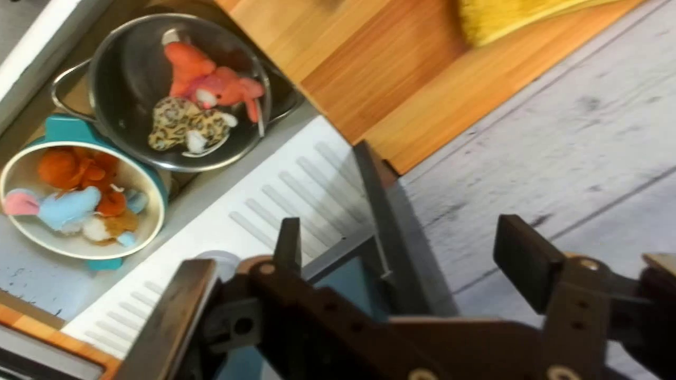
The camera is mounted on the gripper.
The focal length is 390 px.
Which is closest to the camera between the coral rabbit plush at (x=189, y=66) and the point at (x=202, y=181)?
coral rabbit plush at (x=189, y=66)
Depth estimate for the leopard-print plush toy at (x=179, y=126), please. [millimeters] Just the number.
305
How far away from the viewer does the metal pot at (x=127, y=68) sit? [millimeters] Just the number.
305
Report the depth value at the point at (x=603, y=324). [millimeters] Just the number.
82
